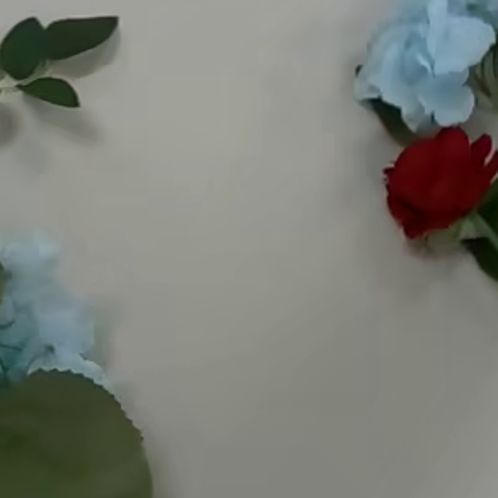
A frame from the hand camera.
Q: Reading the image from its top edge downward, does the green leaf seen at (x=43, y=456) come before the red rose seen at (x=439, y=183)?
A: No
Q: Looking at this photo, which side of the green leaf holds the red rose seen at (x=439, y=183), right or left?
A: Right
Q: To keep a tool well away from the red rose seen at (x=439, y=183), on which side of the green leaf should it wait, left or right in the image?
A: Left
